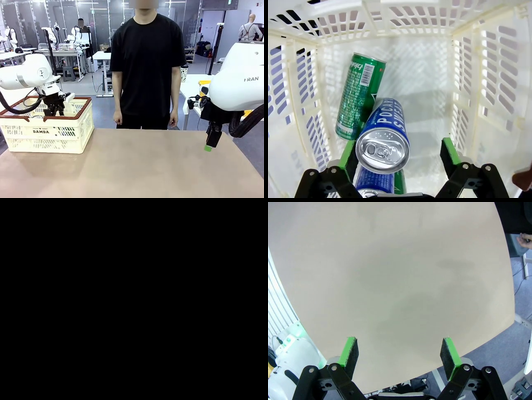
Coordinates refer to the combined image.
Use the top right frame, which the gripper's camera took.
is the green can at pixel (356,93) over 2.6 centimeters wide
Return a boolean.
True

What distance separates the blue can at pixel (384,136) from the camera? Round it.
~13 centimeters

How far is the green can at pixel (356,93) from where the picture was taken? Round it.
~20 centimeters

